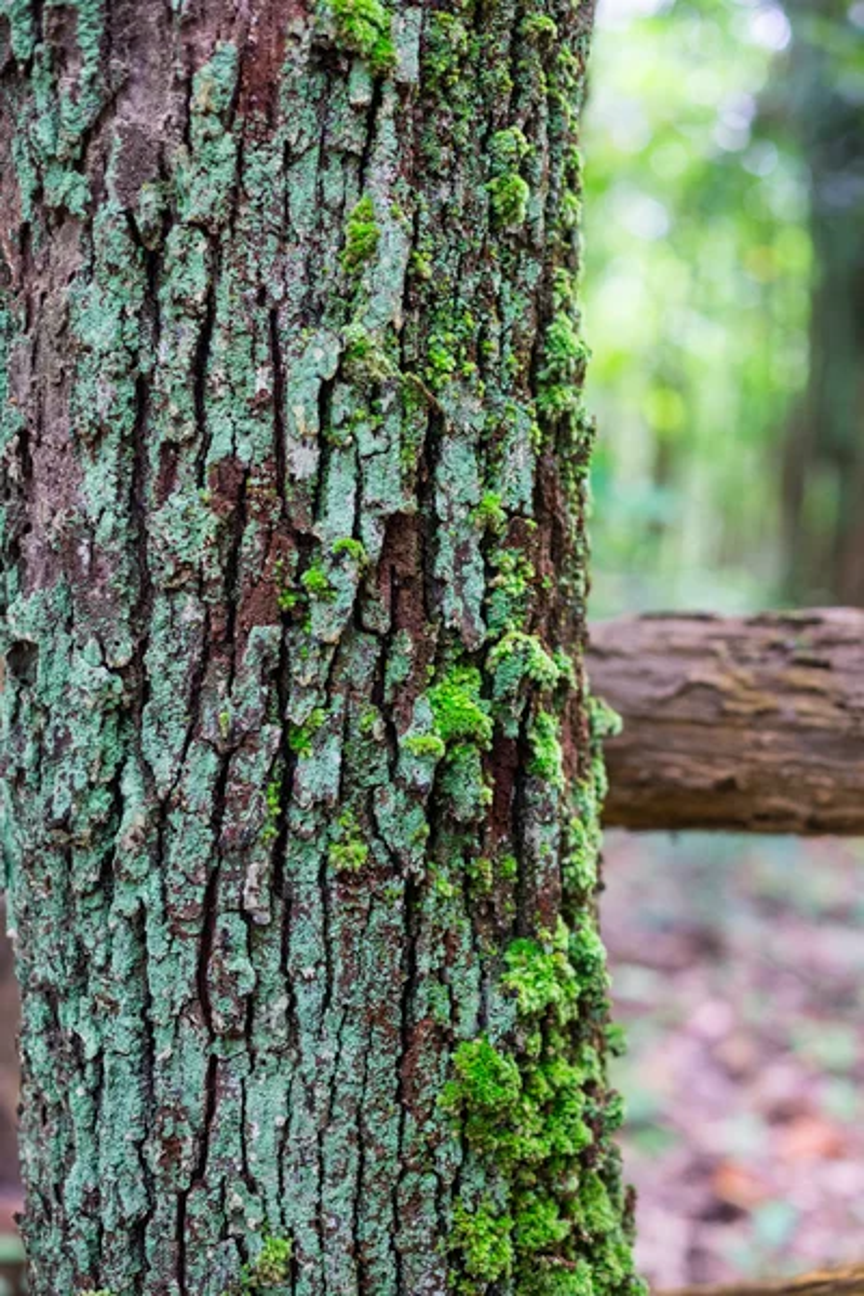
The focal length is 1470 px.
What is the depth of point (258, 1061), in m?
0.680
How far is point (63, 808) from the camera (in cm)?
68.1
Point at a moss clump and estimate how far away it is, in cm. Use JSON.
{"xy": [545, 1130], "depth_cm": 72.2}
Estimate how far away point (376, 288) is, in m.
0.644
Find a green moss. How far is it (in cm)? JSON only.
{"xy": [543, 977], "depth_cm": 70.8}
